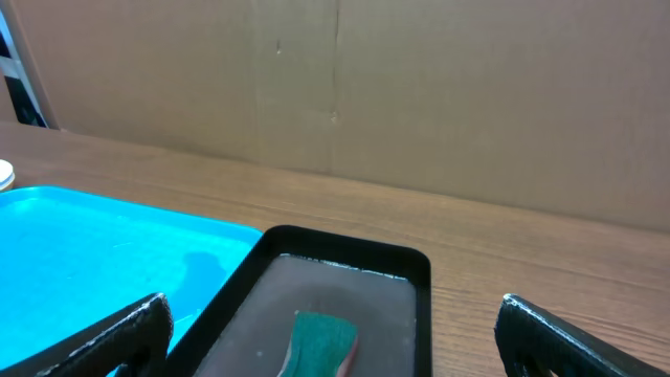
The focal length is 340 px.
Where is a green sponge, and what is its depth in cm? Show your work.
Pixel: (325, 336)
Endpoints: (290, 342), (351, 360)
Apparent size = sqrt((351 - 290)**2 + (360 - 342)**2) = 64 px
Physical size ~ 5.5 cm
Depth = focal length * physical size / apparent size = 340 * 5.5 / 64 = 29.2 cm
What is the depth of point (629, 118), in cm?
48.4
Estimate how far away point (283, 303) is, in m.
0.345
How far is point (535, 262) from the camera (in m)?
0.440
